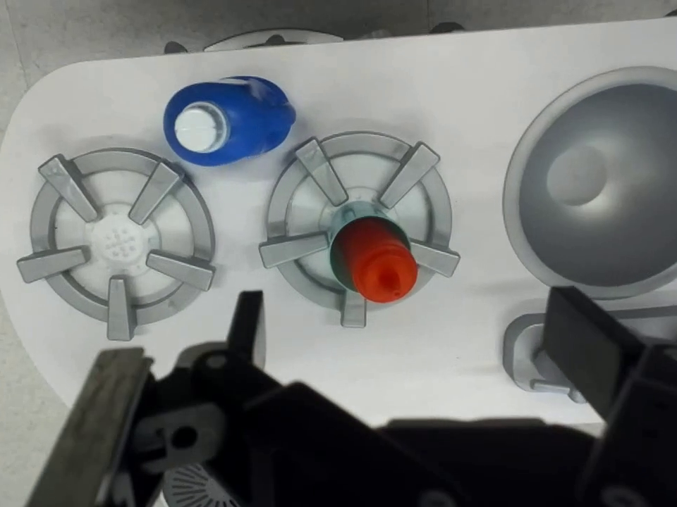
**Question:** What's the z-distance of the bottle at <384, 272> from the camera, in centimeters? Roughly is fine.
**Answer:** Estimated at 27 cm.

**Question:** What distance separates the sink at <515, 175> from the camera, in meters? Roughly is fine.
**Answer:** 0.37 m.

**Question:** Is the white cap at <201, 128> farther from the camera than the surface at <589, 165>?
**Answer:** no

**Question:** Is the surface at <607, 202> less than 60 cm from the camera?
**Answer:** yes

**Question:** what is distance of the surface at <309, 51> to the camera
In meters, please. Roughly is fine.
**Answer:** Roughly 0.35 m.

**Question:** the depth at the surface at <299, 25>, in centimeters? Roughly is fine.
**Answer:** Close to 76 cm.

